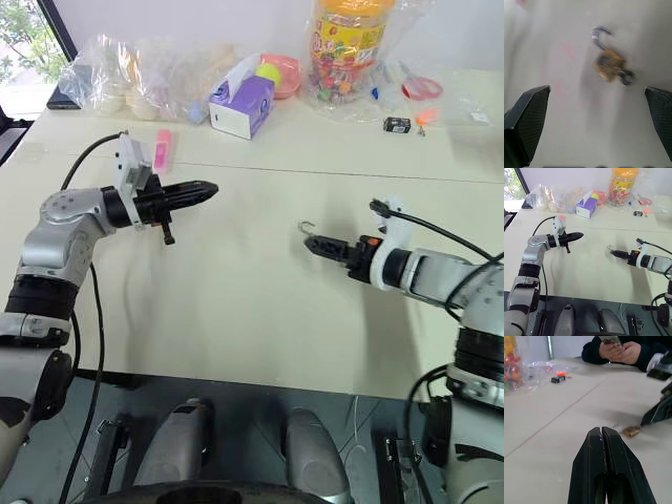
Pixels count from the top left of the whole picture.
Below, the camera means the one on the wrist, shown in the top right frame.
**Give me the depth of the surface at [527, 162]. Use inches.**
~2.7 inches.

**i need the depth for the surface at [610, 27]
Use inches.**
~5.1 inches.

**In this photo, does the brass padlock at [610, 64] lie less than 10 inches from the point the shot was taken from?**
Yes.

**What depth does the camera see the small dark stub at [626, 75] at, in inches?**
~4.4 inches.

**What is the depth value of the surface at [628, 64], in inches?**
~4.4 inches.

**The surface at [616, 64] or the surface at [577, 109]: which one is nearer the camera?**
The surface at [616, 64].

